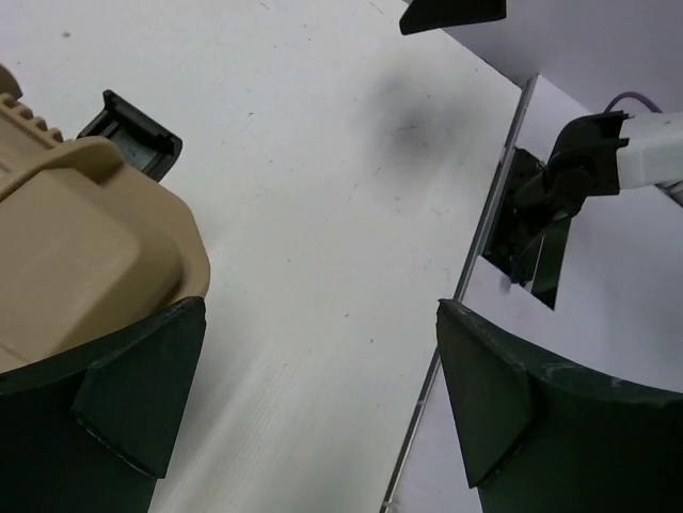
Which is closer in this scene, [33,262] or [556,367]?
[556,367]

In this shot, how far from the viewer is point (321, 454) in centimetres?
35.8

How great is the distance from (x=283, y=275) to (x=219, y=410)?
13.3cm

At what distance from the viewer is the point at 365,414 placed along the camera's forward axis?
385 millimetres

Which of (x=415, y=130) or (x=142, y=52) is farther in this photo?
(x=415, y=130)

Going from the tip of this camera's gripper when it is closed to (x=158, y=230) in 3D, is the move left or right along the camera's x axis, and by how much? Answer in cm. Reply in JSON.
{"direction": "left", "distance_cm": 6.1}

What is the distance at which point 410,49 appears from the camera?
23.38 inches

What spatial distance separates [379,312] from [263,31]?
363 millimetres

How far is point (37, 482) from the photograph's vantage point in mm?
70

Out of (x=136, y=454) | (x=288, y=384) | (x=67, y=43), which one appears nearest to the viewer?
(x=136, y=454)

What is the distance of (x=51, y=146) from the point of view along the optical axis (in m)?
0.159

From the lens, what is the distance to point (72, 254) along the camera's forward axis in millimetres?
136

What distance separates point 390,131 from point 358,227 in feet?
0.483

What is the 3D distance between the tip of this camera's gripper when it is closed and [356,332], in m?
0.267

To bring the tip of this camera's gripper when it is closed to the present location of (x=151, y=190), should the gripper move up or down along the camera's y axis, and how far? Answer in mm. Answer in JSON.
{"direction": "up", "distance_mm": 48}

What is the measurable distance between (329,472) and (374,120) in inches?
15.51

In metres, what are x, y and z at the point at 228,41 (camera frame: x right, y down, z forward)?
(-0.120, -0.253, 0.479)

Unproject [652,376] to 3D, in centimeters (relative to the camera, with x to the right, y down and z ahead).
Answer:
(41.7, 15.1, 54.0)

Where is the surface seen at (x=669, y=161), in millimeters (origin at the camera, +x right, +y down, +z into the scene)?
(317, -93, 390)

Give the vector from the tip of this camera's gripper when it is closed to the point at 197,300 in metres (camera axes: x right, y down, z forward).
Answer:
(-0.042, -0.003, -0.004)

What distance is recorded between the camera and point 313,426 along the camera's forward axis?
363 millimetres

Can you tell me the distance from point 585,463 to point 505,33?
746 millimetres

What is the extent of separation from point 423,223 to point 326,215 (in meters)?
0.121

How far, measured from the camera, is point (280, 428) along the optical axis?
354mm

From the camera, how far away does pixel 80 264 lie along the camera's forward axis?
135mm

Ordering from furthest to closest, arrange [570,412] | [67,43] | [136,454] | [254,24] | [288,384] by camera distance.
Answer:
[254,24] → [67,43] → [288,384] → [136,454] → [570,412]

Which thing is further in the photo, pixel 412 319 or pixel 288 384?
pixel 412 319
